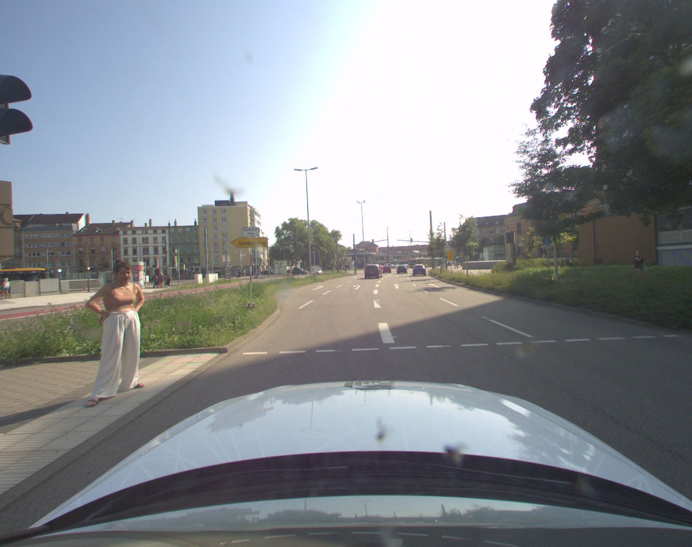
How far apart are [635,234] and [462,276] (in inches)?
620

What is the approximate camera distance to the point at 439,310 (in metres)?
10.3

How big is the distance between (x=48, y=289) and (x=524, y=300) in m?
36.8

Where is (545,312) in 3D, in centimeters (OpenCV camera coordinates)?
(611, 117, 911)

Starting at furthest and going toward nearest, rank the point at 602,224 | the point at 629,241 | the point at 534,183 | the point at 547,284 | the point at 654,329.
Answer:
the point at 602,224 > the point at 629,241 > the point at 547,284 > the point at 534,183 > the point at 654,329

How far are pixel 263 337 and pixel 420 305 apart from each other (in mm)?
6541

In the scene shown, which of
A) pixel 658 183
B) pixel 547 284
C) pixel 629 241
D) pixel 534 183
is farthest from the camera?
pixel 629 241

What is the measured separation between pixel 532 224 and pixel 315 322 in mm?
8624

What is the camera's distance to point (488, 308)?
10422 millimetres

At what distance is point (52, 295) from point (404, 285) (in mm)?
30657

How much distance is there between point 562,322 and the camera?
7537 mm

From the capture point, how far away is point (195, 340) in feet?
20.0

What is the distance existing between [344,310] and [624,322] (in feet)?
26.0

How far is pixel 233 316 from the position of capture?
8.02 m

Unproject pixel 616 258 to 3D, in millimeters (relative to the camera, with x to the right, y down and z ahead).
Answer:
(24203, -1352, 26029)

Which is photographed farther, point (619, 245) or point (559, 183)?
point (619, 245)

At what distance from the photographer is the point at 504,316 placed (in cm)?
870

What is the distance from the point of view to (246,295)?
50.2 ft

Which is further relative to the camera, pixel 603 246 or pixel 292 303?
pixel 603 246

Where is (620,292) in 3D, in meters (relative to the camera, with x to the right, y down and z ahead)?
(7.27, 0.49, 7.71)

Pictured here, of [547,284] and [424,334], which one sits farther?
[547,284]

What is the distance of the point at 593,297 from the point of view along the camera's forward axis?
8.58 meters

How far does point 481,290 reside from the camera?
17.2 metres
